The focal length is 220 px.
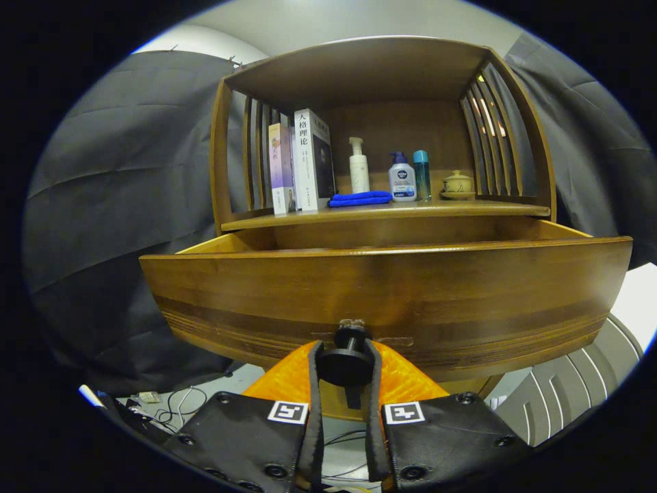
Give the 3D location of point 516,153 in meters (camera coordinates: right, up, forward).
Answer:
(0.332, 0.203, 0.264)

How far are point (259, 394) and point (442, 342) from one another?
5.50 inches

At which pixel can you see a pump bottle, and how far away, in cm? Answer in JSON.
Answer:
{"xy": [358, 166], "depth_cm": 50.0}

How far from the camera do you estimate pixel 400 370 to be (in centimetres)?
9.6

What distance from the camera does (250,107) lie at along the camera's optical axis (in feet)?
1.364

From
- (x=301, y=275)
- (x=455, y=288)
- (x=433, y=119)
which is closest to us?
(x=455, y=288)

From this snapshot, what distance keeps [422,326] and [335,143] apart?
61.8 centimetres

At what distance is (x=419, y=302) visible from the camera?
14.3cm

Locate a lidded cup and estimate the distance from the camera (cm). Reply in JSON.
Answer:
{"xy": [458, 183], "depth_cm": 44.6}

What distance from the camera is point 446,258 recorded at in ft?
0.424

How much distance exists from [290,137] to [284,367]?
536mm

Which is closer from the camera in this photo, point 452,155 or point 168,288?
point 168,288

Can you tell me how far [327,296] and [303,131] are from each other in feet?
1.380

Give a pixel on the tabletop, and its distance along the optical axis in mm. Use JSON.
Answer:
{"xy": [386, 213], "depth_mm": 287}

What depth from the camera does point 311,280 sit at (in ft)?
0.523

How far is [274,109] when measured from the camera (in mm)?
522

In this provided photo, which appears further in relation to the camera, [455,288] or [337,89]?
[337,89]

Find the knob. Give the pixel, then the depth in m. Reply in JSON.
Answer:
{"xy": [345, 363], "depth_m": 0.119}

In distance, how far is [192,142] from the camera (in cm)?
78.6

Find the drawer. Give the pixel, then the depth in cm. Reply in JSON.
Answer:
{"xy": [386, 294], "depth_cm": 14.8}

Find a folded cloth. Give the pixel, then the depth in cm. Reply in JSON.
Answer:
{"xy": [360, 199], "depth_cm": 46.6}

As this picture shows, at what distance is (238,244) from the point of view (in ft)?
1.204

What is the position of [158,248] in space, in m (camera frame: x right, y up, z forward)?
(-0.678, 0.002, 0.700)
